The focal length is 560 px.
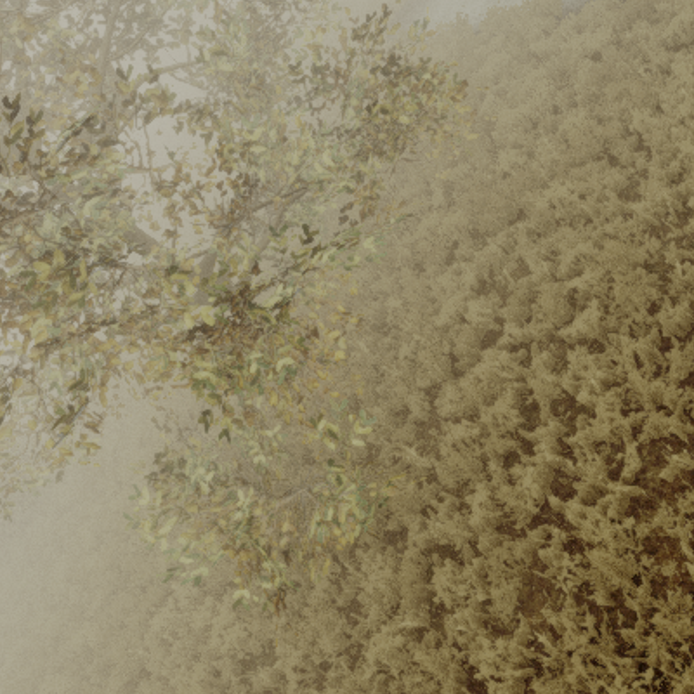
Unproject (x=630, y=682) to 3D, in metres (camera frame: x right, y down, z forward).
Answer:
(2.58, 3.01, 5.39)

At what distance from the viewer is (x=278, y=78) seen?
9884 mm

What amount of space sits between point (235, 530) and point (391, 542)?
8.78ft

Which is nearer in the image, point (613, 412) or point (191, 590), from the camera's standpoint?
point (613, 412)

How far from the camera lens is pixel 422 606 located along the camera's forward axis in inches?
278

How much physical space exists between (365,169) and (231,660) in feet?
25.6

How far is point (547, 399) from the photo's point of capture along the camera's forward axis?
7318mm

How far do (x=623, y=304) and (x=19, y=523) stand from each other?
1971cm

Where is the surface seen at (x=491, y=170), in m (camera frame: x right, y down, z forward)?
(2.84, -3.48, 10.59)

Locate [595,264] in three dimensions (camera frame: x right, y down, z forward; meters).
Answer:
(3.55, -1.21, 7.86)

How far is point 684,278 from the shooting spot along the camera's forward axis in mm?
6660

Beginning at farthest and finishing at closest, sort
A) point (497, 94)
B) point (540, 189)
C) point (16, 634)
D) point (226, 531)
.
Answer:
point (16, 634) → point (497, 94) → point (540, 189) → point (226, 531)

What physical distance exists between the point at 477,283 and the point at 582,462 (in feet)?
12.5

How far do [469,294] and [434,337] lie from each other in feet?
3.08

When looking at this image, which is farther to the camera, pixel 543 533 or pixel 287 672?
pixel 287 672

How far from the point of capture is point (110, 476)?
1578 cm

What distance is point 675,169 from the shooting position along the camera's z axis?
7.49 m

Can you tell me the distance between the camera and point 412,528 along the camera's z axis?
7681mm

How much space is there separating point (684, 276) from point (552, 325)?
1.64m

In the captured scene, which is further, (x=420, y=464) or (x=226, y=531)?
(x=420, y=464)

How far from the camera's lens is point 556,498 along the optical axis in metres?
6.46

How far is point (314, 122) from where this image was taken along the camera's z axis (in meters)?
18.4

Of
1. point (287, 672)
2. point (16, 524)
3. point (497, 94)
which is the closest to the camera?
point (287, 672)
